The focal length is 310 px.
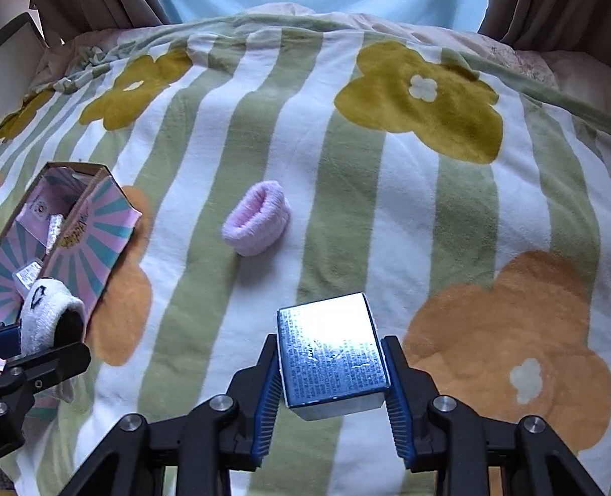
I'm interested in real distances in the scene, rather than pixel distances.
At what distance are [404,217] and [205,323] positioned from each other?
0.766 ft

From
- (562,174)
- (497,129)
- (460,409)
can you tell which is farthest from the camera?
(497,129)

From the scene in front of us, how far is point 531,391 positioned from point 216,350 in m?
0.316

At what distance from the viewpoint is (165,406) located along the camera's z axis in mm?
255

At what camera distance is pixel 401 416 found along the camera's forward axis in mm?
68

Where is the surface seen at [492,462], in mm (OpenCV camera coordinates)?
(46, 54, 52)

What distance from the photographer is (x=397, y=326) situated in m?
0.277

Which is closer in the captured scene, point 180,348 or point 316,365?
point 316,365

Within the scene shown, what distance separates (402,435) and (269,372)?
4.4 centimetres

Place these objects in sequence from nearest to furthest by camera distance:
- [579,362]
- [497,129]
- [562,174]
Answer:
[579,362], [562,174], [497,129]

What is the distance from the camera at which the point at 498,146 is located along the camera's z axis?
32.1cm

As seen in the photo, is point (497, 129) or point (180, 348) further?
point (497, 129)

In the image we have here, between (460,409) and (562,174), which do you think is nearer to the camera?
(460,409)

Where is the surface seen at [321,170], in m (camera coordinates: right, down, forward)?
(0.018, -0.088, 0.340)

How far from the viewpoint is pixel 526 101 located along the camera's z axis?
1.128 feet

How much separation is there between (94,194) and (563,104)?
2.472 ft

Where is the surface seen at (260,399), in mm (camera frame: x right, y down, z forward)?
(-13, 41, 74)

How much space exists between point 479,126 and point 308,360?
38.9 centimetres

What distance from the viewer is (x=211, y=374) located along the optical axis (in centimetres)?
27.1

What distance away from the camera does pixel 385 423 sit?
0.236 m

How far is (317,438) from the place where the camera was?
0.237m

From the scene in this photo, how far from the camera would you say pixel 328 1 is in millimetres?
690

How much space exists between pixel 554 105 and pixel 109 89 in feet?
3.026
